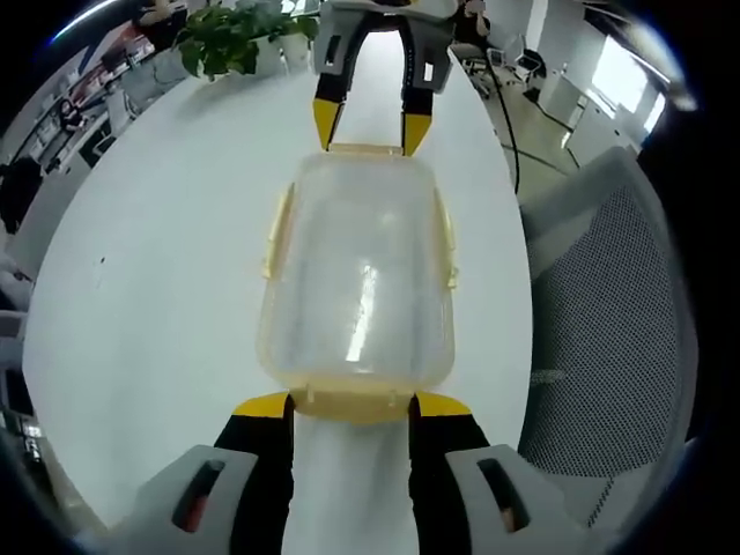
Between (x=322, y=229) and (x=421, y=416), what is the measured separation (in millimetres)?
185

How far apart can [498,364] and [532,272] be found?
0.471ft

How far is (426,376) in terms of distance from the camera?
17.8 cm

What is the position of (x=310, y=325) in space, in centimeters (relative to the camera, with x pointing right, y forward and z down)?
(-4.2, 19.1, 3.6)

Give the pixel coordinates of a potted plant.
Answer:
(237, 41)

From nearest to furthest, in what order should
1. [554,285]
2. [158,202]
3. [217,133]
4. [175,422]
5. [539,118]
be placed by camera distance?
[175,422], [554,285], [158,202], [217,133], [539,118]

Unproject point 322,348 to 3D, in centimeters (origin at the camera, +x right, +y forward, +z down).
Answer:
(-3.2, 18.4, 5.3)

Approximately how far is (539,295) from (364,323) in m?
0.215

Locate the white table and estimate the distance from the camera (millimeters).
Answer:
(161, 254), 234 millimeters

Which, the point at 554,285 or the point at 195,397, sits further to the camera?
the point at 554,285

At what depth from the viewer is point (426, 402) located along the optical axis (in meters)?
0.096

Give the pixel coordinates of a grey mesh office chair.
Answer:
[613, 302]

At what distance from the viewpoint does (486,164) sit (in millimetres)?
293

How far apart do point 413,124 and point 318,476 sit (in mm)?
291

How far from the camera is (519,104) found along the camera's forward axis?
2.070 metres

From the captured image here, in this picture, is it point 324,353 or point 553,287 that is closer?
point 324,353

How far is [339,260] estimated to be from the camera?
0.215m

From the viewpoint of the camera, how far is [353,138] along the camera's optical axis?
0.307 metres

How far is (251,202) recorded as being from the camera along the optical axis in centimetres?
25.9

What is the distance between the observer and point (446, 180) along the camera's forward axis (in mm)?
273

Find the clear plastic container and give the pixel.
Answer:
(359,278)
